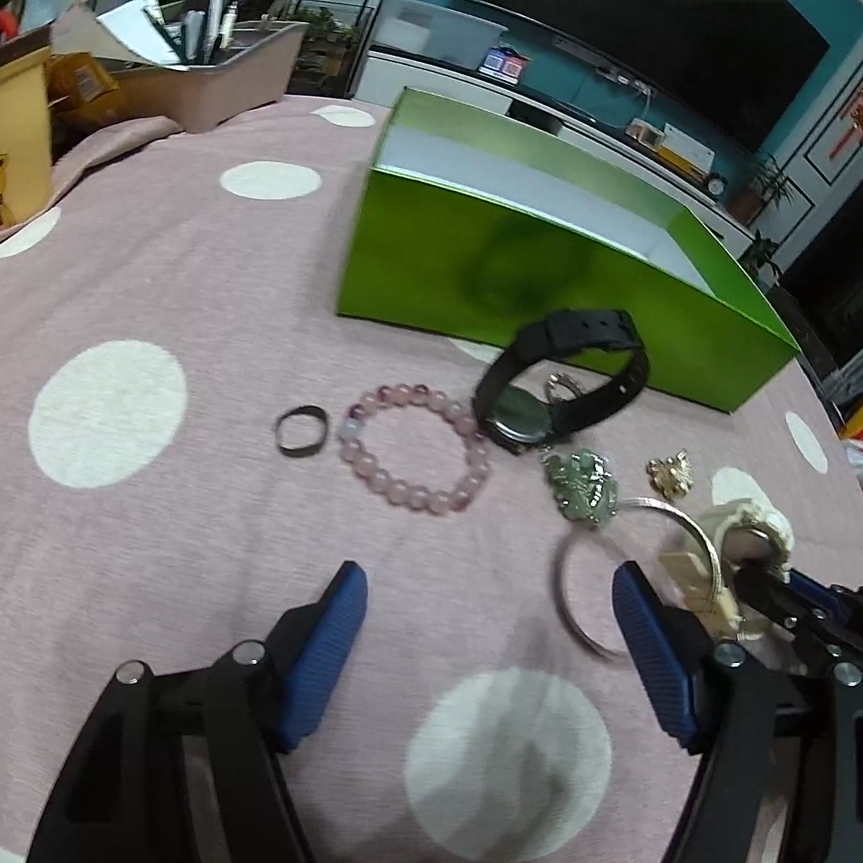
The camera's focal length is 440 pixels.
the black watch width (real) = 7.2 cm.
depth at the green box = 15.5 cm.
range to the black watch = 18.5 cm.
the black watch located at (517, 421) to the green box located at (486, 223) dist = 8.2 cm.
